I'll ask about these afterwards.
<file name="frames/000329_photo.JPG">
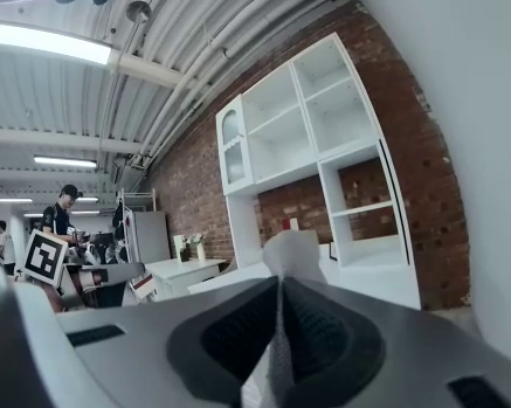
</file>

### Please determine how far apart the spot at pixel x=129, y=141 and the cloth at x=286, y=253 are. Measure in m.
4.0

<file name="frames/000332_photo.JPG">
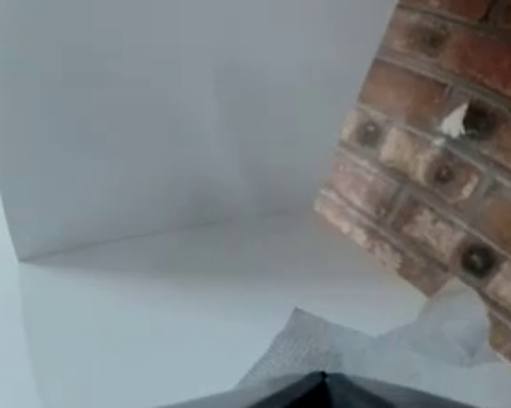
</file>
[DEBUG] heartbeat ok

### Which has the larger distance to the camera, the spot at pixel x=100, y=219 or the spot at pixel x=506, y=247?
spot at pixel x=506, y=247

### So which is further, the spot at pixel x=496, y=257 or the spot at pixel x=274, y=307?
spot at pixel x=496, y=257

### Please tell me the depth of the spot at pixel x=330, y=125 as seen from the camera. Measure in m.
0.2

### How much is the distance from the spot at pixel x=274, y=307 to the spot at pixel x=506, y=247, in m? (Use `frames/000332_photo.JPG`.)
0.2

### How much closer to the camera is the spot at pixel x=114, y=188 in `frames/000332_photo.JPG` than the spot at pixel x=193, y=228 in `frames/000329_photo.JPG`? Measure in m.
2.1

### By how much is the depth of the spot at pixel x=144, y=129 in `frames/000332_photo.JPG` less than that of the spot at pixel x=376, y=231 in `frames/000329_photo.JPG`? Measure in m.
0.7

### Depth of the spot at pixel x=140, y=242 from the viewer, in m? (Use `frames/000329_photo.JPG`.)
2.4

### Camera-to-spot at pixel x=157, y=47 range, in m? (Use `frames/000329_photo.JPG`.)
1.4

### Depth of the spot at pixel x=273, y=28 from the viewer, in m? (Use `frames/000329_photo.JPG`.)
1.1

